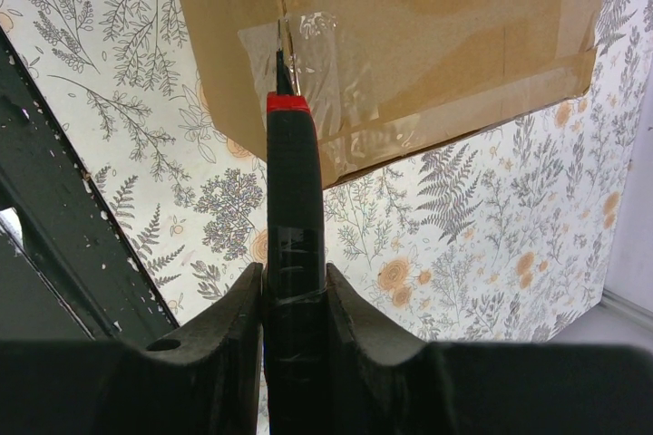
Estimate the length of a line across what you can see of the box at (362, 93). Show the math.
Physical size ≈ 23.7 cm
Edge pixels: (205, 93), (582, 93)
Size in pixels = 582 − 205 = 377 px
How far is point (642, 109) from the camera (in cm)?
57.9
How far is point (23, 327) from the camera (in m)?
0.297
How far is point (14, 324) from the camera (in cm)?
29.4
